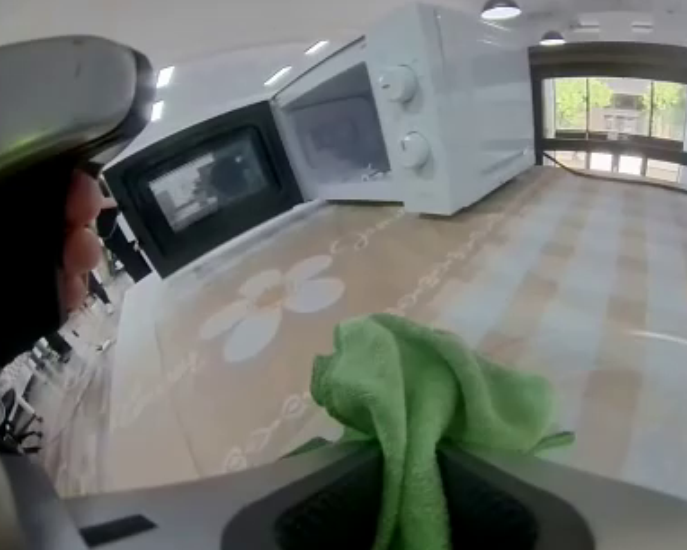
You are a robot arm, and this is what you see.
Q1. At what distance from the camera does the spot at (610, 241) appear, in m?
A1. 0.193 m

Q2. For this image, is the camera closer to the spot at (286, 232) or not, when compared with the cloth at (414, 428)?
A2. no

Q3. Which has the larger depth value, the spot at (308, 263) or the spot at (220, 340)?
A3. the spot at (308, 263)

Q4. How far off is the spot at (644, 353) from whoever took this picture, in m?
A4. 0.095 m

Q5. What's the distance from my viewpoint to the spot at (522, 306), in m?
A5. 0.170 m

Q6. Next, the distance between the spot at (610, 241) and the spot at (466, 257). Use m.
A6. 0.157 m

